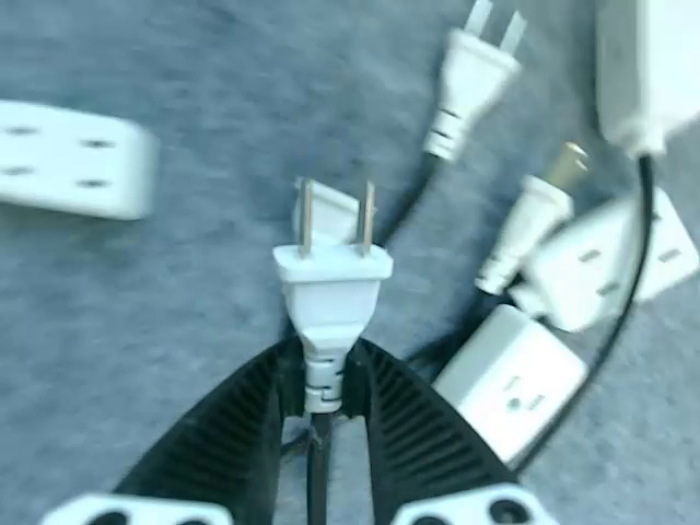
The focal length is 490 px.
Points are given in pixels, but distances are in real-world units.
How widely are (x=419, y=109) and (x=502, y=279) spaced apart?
0.063 meters

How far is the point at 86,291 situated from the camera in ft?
0.538

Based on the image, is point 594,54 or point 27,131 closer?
point 27,131

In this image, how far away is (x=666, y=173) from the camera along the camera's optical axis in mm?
173

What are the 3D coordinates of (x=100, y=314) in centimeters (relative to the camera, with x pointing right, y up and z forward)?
(-8.7, -1.7, 16.5)

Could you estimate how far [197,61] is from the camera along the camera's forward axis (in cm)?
16.2

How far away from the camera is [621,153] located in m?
0.172

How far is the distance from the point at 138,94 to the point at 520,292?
0.463 ft

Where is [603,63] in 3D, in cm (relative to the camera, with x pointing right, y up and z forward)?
(8.0, 6.6, 16.3)

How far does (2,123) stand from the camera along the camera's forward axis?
0.142 m

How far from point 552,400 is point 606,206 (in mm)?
64

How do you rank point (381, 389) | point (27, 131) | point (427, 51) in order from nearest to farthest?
point (381, 389)
point (27, 131)
point (427, 51)

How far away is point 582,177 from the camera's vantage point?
0.561 ft

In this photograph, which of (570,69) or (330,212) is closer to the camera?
(330,212)

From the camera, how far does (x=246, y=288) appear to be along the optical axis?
6.55 inches

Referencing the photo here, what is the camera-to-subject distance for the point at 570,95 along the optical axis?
0.556 ft

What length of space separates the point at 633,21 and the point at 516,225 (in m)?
0.070
